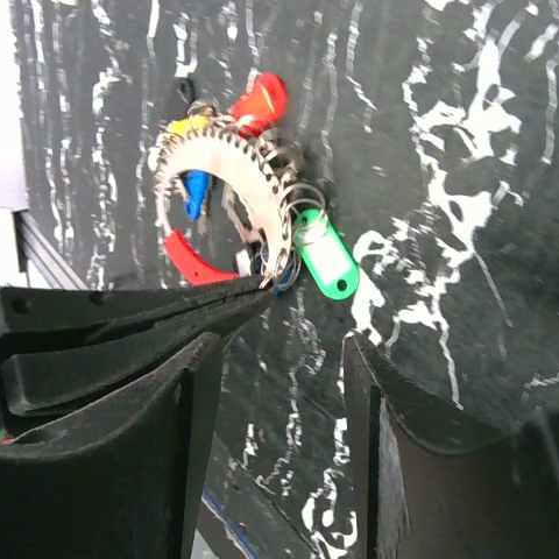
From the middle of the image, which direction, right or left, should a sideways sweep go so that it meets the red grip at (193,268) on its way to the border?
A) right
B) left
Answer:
B)
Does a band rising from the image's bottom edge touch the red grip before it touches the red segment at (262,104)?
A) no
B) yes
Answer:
B)
